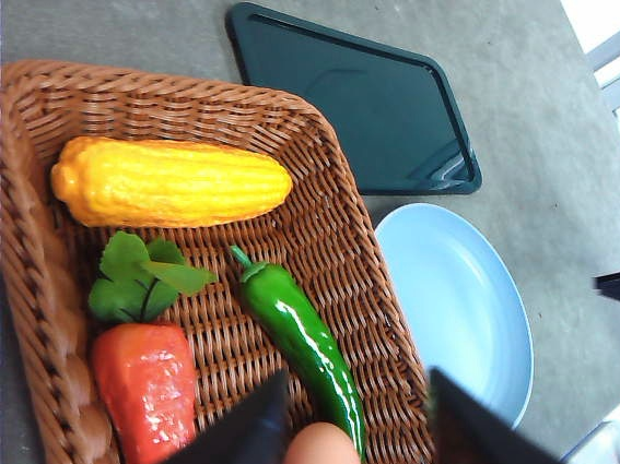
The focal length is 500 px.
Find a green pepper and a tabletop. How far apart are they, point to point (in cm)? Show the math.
Green pepper: pixel (301, 340), depth ≈ 29.0 cm
Tabletop: pixel (525, 119), depth ≈ 69.7 cm
Gap in the image plane ≈ 35.8 cm
Depth gap = 69.7 - 29.0 = 40.7 cm
Total distance = sqrt(gap in the image plane^2 + depth gap^2) = sqrt(35.8^2 + 40.7^2) = 54.2 cm
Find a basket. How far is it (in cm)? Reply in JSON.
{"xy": [328, 224], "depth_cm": 32.9}
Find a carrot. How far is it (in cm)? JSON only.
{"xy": [144, 393], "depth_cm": 21.6}
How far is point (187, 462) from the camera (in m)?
0.08
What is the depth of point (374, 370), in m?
0.31
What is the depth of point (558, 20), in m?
0.95
